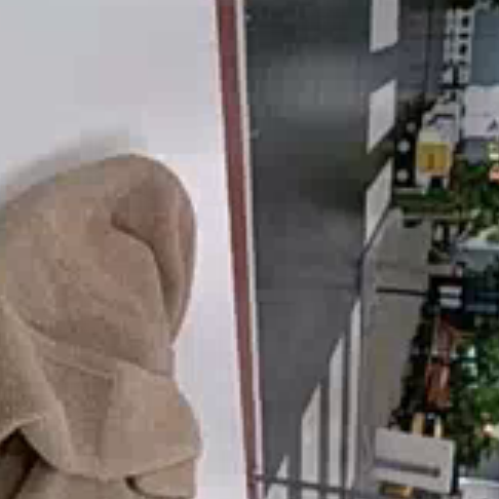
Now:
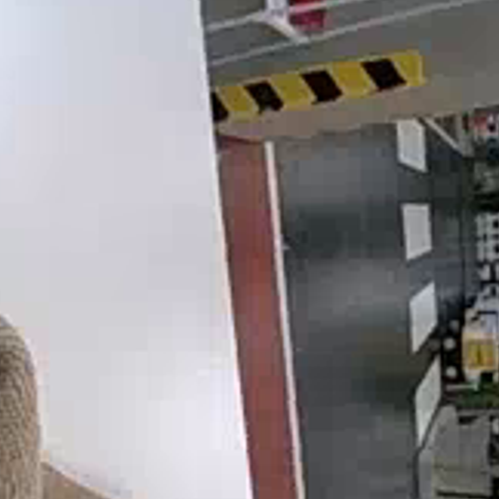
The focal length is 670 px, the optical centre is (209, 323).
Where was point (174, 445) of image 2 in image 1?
[158, 108]
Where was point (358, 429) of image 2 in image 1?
[310, 223]
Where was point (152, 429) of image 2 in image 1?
[137, 82]
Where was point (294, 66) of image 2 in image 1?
out of view
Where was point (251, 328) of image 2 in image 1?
hidden
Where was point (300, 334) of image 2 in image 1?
[258, 118]
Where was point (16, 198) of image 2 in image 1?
out of view
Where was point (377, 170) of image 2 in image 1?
out of view
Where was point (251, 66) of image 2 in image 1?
out of view
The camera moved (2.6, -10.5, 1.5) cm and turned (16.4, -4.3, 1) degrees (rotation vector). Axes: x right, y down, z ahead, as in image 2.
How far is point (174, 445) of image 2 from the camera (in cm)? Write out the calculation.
Same point in image 1: (158, 108)
Lens distortion: small
With the camera's turn undone = (158, 108) rotated by (-16.4, 4.3, -1) degrees = (208, 308)
Shift in y = 308 - 445 = -137 px
Pixels from centre = 308 - 323 = -15 px
Depth = (focal length × move down - pixels from centre × move ahead) / shift = (670 × (-10.5) - (-15) × 1.5) / (-137) = (-7035 - (-22.5)) / (-137) = -7012.5 / (-137) = 51.2 cm
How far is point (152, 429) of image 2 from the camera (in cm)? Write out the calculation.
Same point in image 1: (137, 82)
Lens distortion: small
With the camera's turn undone = (137, 82) rotated by (-16.4, 4.3, -1) degrees = (188, 285)
Shift in y = 285 - 429 = -144 px
Pixels from centre = 285 - 323 = -38 px
Depth = (focal length × move down - pixels from centre × move ahead) / shift = (670 × (-10.5) - (-38) × 1.5) / (-144) = (-7035 - (-57)) / (-144) = -6978 / (-144) = 48.5 cm
